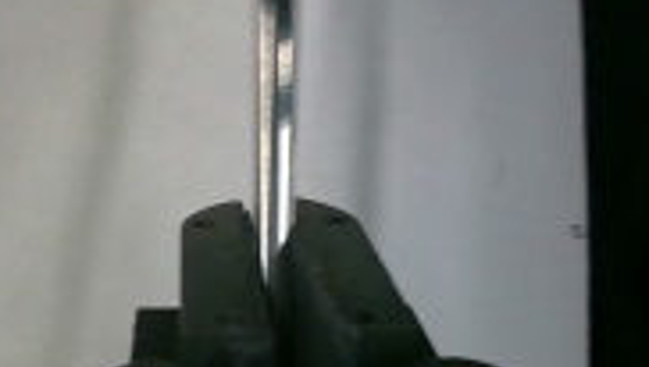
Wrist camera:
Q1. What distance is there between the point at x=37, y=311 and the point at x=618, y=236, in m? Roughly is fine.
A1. 0.17 meters.

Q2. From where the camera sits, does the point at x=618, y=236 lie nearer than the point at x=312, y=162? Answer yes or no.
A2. No.

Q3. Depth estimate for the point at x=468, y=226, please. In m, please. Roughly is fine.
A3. 0.17 meters.

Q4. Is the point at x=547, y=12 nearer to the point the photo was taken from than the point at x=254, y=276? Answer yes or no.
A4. No.

